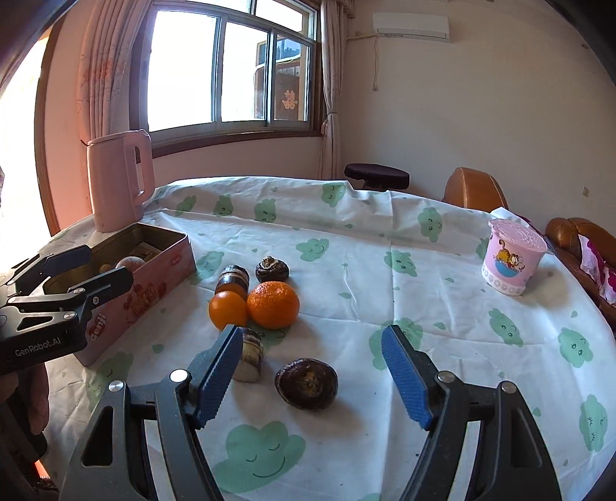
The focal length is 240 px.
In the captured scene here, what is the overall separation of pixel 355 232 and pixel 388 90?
2374 mm

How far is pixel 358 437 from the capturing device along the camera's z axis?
0.124 m

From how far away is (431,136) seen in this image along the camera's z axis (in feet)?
6.065

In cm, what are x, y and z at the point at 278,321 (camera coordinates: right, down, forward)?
(-2.7, 4.8, 19.5)

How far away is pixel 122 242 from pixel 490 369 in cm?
50.4

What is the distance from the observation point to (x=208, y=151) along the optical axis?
124.9 cm

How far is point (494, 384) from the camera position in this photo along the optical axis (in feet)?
0.477

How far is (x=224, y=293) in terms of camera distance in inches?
7.99

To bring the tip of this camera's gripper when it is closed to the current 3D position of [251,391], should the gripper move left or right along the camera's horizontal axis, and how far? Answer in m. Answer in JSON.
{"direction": "left", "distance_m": 0.045}

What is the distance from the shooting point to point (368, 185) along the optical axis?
1986 mm

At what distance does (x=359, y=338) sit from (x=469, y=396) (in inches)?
5.67

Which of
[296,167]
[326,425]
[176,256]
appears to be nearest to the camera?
[326,425]

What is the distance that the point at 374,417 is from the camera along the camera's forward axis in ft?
0.446

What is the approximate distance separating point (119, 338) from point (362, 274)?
0.288 meters

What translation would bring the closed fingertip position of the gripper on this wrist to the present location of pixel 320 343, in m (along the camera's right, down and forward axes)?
(0.007, 0.031, 0.067)

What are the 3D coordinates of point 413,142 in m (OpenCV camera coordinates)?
(1.028, -1.237, 1.977)

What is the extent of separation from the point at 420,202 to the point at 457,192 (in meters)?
1.106

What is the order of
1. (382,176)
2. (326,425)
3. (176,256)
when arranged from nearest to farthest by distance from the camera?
(326,425) < (176,256) < (382,176)

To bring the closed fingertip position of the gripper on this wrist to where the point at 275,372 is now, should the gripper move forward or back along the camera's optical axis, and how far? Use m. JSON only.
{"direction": "forward", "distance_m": 0.041}

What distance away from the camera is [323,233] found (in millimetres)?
380

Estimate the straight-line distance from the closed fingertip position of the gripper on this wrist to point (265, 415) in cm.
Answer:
7.6

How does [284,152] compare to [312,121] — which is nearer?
[284,152]

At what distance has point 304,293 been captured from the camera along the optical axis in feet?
0.827

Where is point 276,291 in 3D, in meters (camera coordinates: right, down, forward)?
(-0.030, 0.023, 0.202)

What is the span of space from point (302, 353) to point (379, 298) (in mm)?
106

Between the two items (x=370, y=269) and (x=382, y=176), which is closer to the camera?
(x=370, y=269)

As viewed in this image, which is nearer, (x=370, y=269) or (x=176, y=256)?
(x=176, y=256)
